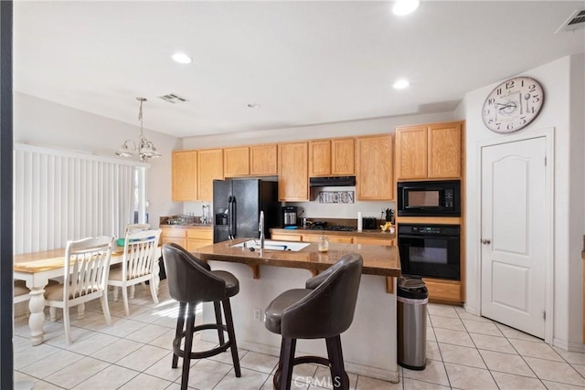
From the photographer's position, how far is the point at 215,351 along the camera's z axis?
6.68 feet

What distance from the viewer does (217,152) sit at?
17.4ft

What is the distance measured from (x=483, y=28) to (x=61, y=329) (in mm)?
4783

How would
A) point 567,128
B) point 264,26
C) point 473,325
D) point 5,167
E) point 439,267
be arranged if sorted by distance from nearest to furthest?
point 5,167
point 264,26
point 567,128
point 473,325
point 439,267

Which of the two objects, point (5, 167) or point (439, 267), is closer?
point (5, 167)

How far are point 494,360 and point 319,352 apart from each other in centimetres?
150

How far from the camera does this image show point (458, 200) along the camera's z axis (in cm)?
354

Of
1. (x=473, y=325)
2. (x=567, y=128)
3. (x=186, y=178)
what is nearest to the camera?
(x=567, y=128)

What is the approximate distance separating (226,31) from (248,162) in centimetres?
301

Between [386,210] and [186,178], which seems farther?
[186,178]

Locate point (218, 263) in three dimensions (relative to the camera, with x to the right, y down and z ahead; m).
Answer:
(-0.71, 0.65, 2.70)

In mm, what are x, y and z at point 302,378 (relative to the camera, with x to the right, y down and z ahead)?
(73, 1403, 2156)

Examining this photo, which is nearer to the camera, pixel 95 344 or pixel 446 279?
pixel 95 344

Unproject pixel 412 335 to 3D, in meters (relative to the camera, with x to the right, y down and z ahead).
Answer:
(0.96, 1.12, 2.25)

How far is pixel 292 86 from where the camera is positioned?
3.22 metres

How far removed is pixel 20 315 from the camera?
323 cm

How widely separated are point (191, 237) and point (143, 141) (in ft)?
6.36

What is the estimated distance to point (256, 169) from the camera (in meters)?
5.00

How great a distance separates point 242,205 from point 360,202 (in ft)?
6.35

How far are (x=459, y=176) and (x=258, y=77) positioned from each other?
8.91ft

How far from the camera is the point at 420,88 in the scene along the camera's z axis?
328 centimetres

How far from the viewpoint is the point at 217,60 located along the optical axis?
2.61 metres

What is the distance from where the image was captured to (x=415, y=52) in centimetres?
247
